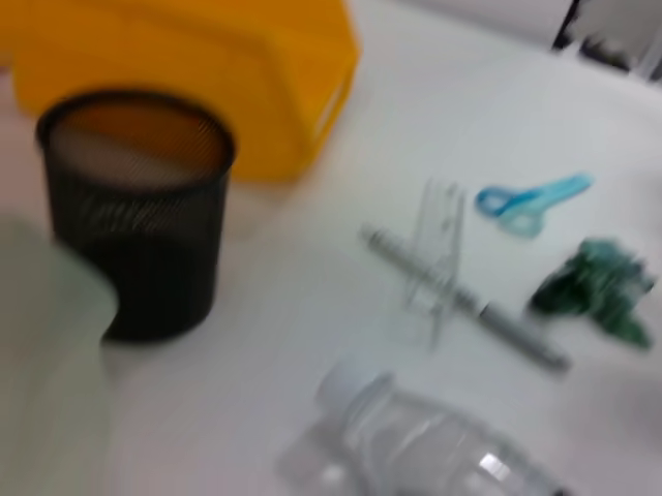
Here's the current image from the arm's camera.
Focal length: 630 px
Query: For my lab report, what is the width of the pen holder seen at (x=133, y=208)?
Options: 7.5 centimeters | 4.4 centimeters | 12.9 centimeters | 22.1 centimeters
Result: 7.5 centimeters
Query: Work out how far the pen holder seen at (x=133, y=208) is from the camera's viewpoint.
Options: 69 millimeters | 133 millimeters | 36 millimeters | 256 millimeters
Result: 256 millimeters
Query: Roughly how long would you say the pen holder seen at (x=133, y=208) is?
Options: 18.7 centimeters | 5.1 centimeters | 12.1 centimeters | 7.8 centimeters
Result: 12.1 centimeters
